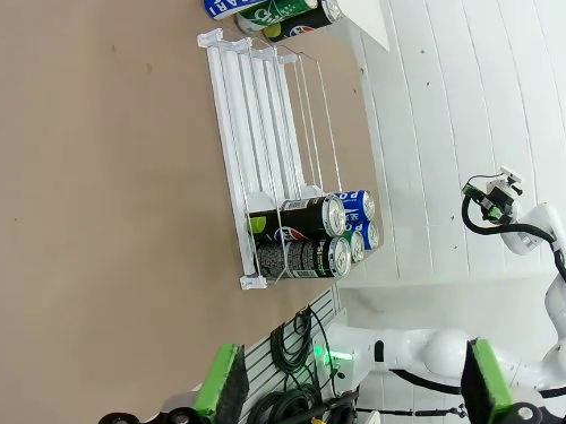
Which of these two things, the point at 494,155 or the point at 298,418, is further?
the point at 494,155

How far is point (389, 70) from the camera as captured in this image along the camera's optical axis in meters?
1.979

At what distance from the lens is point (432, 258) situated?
2001mm

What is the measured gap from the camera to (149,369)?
0.430m

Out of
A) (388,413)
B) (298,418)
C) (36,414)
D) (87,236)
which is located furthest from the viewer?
(388,413)

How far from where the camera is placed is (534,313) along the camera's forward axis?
1758mm

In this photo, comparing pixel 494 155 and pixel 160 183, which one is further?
pixel 494 155

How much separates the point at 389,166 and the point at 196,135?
165.8 centimetres

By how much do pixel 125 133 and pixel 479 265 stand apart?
74.49 inches

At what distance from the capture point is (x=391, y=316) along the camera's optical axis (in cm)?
214.9

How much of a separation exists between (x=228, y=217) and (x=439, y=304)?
174.7 centimetres

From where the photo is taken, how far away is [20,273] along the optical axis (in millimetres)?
317

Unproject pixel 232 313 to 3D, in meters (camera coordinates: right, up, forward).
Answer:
(-0.073, -0.145, 0.569)

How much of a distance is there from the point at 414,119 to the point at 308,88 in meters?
1.282

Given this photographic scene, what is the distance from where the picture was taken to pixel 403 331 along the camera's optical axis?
1.021 meters

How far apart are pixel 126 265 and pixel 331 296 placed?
84.1cm

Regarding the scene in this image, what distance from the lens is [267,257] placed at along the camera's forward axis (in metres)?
0.589

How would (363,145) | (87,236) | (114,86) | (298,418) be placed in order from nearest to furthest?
(87,236) → (114,86) → (298,418) → (363,145)

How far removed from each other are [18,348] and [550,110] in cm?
208.9

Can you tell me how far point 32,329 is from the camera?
0.318 meters

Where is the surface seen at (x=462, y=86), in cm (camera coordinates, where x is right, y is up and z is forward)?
(87.2, 62.9, 181.5)

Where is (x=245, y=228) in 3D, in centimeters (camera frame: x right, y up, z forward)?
(-5.6, -2.5, 59.9)

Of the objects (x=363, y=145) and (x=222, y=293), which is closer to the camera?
(x=222, y=293)
